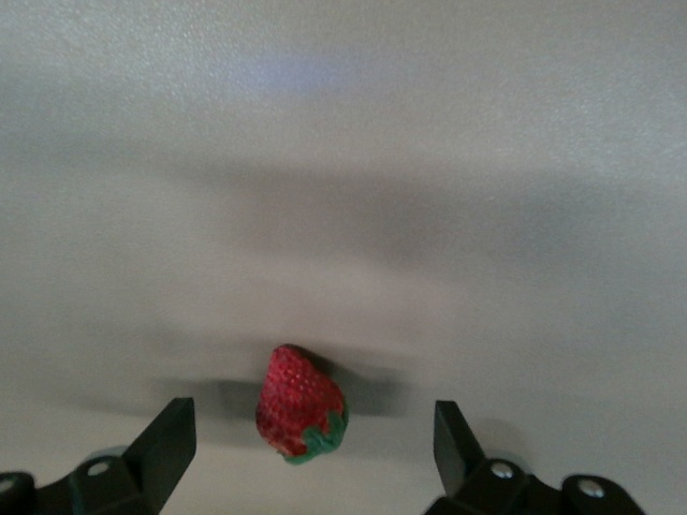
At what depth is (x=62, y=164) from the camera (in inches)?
5.10

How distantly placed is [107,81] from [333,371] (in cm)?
12.1

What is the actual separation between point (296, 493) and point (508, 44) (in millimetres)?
184

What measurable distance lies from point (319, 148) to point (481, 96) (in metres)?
0.05

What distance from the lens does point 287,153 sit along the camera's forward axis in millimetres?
131

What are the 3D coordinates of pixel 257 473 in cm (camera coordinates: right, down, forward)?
(-3.7, 8.9, 17.0)

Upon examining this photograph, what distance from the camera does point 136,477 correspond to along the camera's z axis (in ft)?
0.37

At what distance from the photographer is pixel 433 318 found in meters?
0.15

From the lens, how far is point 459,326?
0.498ft

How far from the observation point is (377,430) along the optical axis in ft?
0.54

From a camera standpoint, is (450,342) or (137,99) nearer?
(137,99)

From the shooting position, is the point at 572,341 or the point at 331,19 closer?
the point at 331,19

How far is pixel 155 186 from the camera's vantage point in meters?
0.13

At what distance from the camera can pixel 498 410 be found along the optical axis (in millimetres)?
164

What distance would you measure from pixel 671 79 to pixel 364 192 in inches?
3.95

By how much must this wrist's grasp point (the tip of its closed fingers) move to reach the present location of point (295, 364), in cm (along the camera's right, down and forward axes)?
(-0.7, -2.3, -1.7)

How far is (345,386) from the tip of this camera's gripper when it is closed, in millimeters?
16

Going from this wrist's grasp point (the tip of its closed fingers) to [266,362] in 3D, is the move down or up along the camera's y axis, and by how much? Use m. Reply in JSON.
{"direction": "up", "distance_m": 0.021}

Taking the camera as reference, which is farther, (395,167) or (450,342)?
(450,342)

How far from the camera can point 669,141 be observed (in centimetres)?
13.3

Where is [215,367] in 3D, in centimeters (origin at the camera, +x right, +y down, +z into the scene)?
(-4.9, 4.0, 15.4)

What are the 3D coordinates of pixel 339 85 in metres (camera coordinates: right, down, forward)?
(-0.002, -0.052, 0.125)

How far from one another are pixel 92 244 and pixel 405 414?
129 millimetres

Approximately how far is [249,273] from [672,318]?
15.5 cm

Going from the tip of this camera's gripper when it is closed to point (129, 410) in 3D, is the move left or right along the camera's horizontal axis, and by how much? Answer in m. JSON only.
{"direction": "left", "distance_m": 0.072}
